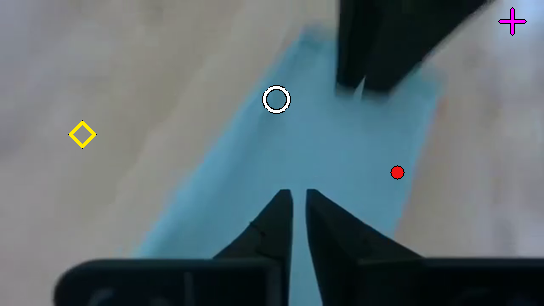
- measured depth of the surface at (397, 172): 19.7 cm
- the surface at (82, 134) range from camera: 17.0 cm
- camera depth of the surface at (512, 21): 30.6 cm
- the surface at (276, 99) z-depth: 20.6 cm
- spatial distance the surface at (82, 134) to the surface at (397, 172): 21.2 cm
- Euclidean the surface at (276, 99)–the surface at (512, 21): 30.3 cm
